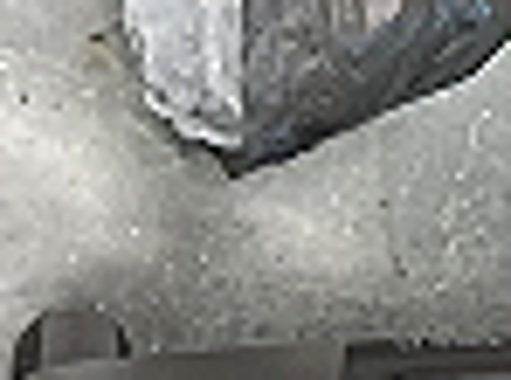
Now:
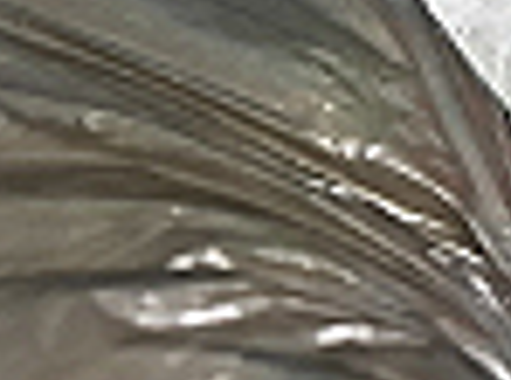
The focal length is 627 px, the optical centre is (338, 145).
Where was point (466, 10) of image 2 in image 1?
out of view
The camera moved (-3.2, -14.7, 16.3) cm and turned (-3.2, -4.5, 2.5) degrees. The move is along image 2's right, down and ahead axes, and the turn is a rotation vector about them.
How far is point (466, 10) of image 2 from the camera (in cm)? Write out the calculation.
In image 1: out of view, so can't triangulate
Depth ≈ 49.1 cm
